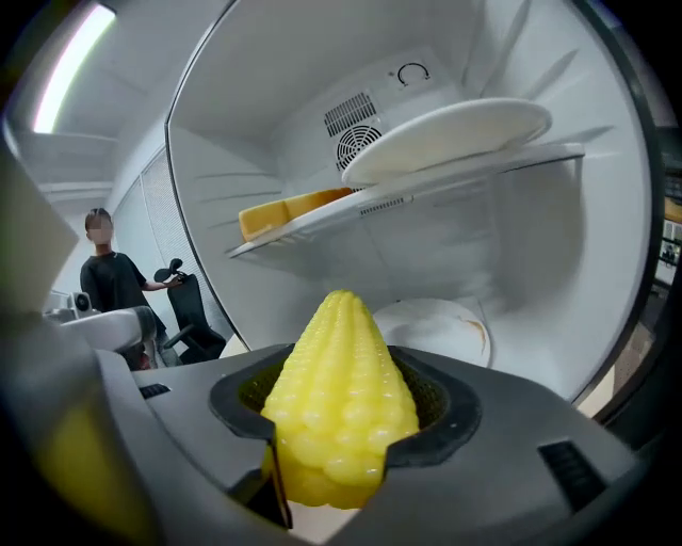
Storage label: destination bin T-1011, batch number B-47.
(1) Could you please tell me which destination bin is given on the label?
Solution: T-1011
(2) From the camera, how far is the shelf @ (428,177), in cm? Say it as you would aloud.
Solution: seven centimetres
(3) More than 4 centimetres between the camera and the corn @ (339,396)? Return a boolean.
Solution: true
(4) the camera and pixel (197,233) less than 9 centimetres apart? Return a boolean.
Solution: false
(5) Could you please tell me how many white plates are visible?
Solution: Two plates
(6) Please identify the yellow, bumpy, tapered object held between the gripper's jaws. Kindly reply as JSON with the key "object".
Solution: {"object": "corn"}
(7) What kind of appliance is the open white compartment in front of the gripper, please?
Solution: A refrigerator
